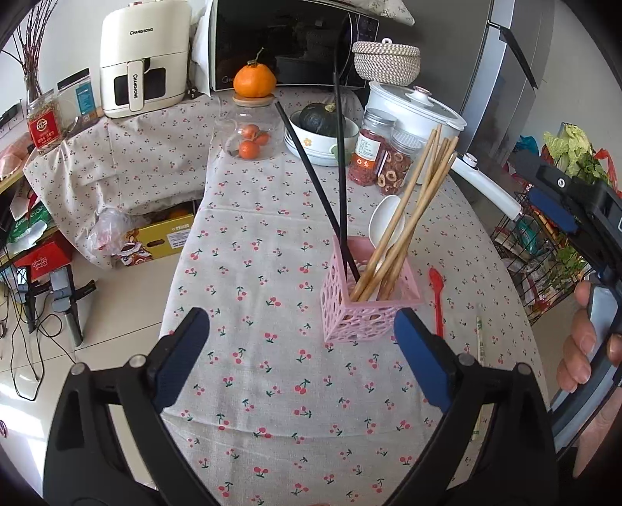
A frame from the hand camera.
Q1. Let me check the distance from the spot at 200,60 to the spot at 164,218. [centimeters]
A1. about 43.5 cm

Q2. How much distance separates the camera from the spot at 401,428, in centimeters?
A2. about 18.6 cm

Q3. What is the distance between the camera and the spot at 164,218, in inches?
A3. about 23.5 in

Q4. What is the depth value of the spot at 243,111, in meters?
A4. about 0.395 m

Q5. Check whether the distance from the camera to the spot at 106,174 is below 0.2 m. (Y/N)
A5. N

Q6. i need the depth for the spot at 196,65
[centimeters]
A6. about 42.4 cm

